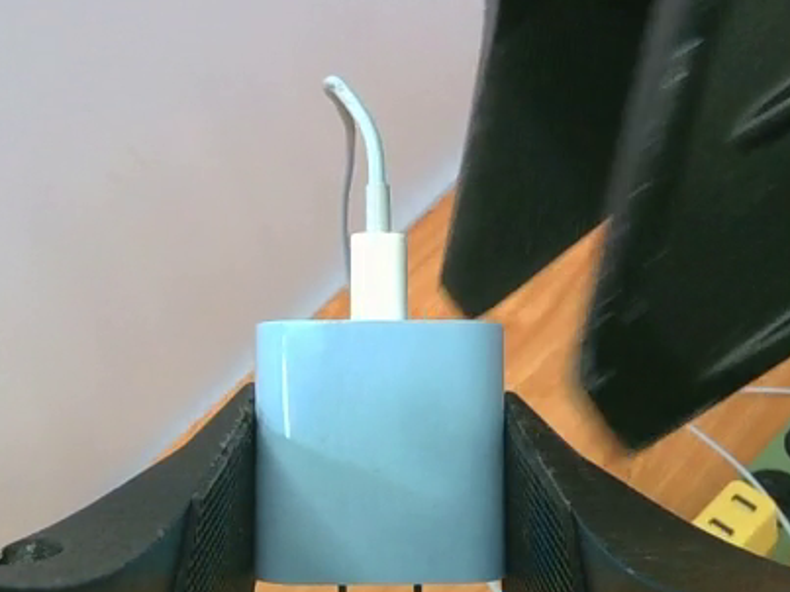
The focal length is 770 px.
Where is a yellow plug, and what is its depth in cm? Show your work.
Location: (740, 514)
Opposite edges: (711, 499), (776, 532)
Span in the image = sqrt((776 - 711)^2 + (532 - 499)^2) = 73 px
Actual span: about 3.5 cm
Distance from the camera = focal length * actual span / span in the image = 770 * 3.5 / 73 = 36.9 cm
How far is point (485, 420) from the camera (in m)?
0.122
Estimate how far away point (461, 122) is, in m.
0.820
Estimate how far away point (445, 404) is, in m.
0.120
